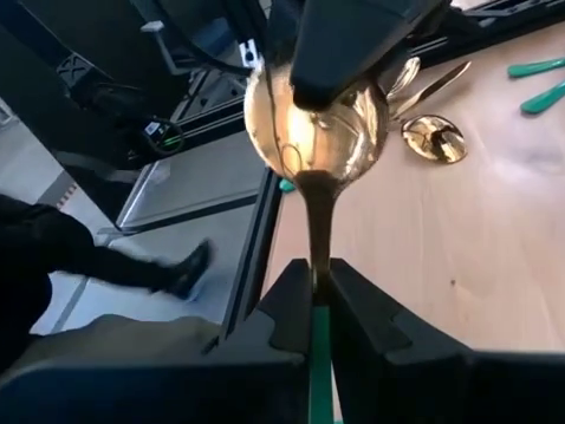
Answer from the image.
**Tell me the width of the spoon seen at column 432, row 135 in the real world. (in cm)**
4.0 cm

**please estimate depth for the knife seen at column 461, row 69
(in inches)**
15.6 in

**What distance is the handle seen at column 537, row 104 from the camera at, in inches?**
12.6 in

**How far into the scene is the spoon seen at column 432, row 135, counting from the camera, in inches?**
13.5 in

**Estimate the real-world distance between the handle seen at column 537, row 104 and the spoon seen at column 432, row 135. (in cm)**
8.6 cm

